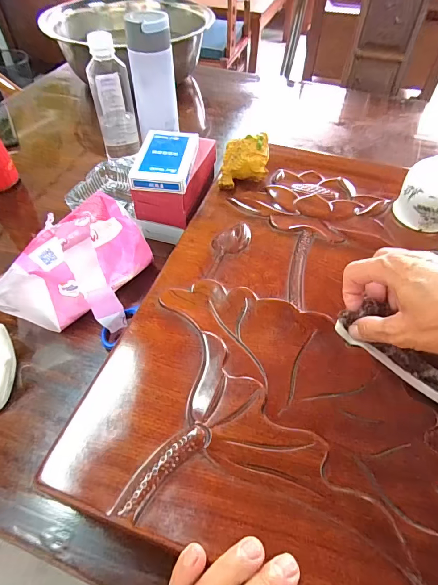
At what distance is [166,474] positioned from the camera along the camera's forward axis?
24.7cm

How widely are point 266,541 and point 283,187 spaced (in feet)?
1.256

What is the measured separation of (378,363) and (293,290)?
4.10 inches

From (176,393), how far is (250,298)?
0.120 meters

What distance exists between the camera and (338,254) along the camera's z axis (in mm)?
394

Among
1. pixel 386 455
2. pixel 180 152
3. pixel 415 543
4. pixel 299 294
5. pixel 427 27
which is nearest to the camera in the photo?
pixel 415 543

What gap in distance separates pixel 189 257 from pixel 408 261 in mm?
213

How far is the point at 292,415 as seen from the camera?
283 mm

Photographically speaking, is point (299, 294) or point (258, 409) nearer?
point (258, 409)

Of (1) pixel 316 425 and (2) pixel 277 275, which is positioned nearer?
(1) pixel 316 425

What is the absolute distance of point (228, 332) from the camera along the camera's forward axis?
1.079 feet

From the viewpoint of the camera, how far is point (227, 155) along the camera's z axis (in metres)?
0.447

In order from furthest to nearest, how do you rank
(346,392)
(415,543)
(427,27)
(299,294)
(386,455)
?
(427,27) > (299,294) > (346,392) > (386,455) > (415,543)

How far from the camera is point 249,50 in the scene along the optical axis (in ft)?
6.950

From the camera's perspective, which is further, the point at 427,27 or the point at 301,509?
the point at 427,27

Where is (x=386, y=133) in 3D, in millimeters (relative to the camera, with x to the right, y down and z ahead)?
(323, -307, 686)

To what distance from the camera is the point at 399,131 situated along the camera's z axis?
0.695 metres

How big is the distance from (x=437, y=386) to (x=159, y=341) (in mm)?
234

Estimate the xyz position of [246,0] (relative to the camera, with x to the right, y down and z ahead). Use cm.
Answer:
(14.7, -154.1, 187.3)

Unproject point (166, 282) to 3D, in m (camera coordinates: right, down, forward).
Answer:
(-0.054, -0.010, 0.363)

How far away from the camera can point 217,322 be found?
335mm

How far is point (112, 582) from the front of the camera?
0.266 metres

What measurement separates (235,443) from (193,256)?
0.201 m
